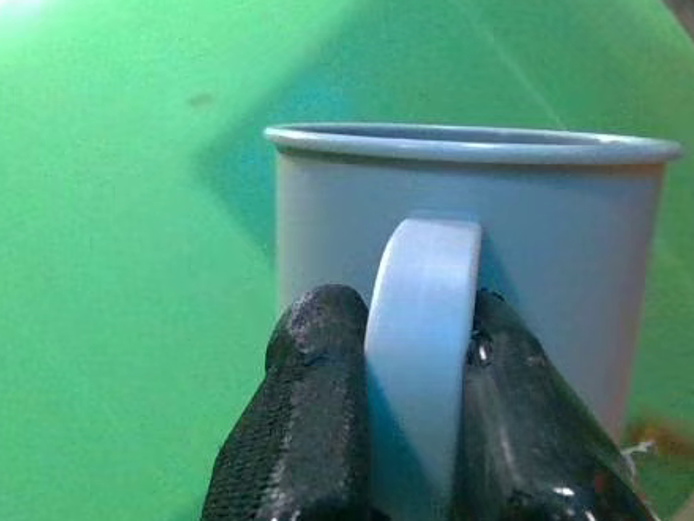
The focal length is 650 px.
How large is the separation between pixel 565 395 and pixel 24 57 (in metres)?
0.339

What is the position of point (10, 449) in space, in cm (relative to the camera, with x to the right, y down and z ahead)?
(-17.4, 9.8, 33.0)

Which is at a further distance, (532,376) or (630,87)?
(630,87)

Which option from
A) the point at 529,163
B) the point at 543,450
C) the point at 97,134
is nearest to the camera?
the point at 543,450

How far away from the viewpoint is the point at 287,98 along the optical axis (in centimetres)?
33.0

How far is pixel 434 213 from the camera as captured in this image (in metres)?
0.097

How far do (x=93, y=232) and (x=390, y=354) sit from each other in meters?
0.288

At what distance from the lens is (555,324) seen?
106mm

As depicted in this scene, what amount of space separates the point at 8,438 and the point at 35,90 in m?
0.179

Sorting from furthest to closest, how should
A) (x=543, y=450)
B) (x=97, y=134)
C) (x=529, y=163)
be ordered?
(x=97, y=134), (x=529, y=163), (x=543, y=450)

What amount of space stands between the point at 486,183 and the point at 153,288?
0.865ft

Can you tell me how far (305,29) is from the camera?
12.99 inches

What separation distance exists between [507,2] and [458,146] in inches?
10.75

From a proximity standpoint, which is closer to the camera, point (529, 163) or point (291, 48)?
point (529, 163)

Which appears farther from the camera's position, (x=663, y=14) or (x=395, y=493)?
(x=663, y=14)

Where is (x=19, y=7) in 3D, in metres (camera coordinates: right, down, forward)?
(-0.166, -0.128, 0.325)

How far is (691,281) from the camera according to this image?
1.093 ft

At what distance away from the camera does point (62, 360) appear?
329 mm

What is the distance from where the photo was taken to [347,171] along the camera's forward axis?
10.1cm

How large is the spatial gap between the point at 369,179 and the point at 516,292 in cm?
2.9

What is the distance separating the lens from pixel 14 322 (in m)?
0.328

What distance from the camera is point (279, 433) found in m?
0.064

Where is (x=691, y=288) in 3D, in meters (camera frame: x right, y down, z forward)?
(0.179, 0.014, 0.333)
